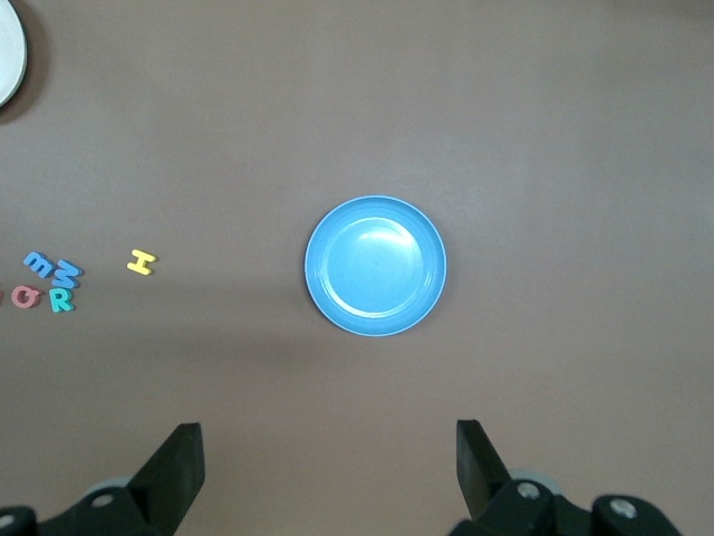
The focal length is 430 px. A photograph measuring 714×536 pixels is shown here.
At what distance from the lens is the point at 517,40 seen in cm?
60.4

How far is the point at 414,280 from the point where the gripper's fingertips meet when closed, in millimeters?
471

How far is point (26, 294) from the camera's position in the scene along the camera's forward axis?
616mm

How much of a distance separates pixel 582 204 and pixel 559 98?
0.15 metres

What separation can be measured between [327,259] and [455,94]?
0.30m

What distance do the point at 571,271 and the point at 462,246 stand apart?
167 millimetres

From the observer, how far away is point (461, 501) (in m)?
0.66

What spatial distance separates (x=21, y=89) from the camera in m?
0.60

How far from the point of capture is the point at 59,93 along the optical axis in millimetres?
602

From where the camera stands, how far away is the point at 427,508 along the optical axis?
2.153 ft

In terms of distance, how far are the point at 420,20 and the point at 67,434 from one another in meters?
0.79

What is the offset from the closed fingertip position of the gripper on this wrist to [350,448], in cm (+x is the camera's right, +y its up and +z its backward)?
(-0.2, -20.9, -48.4)

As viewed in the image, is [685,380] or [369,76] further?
[685,380]

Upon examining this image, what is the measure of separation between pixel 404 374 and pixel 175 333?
342mm

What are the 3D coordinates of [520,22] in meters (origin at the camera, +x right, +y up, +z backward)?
(0.226, 0.347, -0.602)

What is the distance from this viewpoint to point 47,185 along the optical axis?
24.05 inches

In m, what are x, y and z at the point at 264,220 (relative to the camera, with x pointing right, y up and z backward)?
(-0.136, 0.071, -0.620)

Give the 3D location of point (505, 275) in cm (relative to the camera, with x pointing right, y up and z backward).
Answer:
(21.4, -0.8, -63.1)

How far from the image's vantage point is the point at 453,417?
64.6cm

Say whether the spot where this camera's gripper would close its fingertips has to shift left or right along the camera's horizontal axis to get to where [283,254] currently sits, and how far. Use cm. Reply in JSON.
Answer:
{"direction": "left", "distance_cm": 9.8}

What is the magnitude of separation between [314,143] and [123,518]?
0.57 m

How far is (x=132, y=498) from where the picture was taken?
106 mm

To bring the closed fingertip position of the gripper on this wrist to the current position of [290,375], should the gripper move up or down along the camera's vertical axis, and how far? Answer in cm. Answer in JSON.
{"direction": "down", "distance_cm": 9.7}

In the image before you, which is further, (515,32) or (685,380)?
(685,380)
